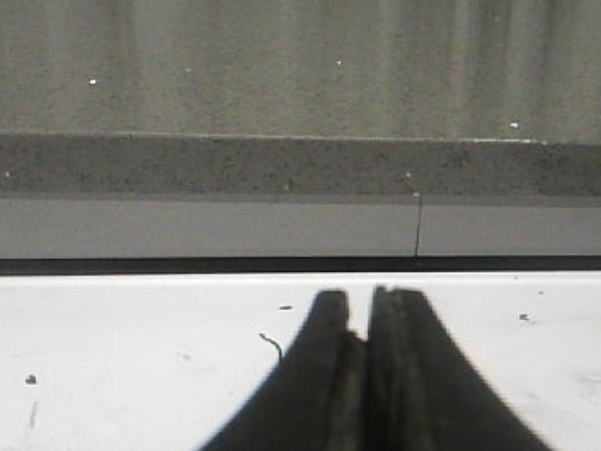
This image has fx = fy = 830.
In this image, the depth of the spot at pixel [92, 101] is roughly 57.7 cm.
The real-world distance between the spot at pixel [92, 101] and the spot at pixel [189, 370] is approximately 21.5 cm.
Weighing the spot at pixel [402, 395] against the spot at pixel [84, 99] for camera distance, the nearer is the spot at pixel [402, 395].
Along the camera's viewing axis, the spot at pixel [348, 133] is 52.7 cm out.
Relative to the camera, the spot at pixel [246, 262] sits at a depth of 56.9 cm.
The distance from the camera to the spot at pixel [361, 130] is 53.5 cm.
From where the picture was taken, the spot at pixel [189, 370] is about 46.1 cm away.
